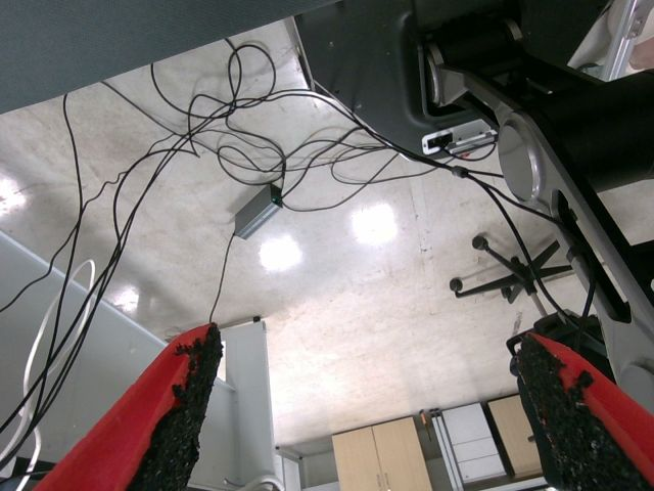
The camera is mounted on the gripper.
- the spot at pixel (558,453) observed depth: 0.084m
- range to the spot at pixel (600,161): 0.417m
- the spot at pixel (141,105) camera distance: 1.089m
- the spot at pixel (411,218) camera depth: 1.658m
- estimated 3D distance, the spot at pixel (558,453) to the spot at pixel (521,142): 0.436m
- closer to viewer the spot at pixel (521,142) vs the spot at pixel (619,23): The spot at pixel (521,142)
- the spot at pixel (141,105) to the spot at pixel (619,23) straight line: 1.286m
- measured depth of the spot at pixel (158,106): 1.100m
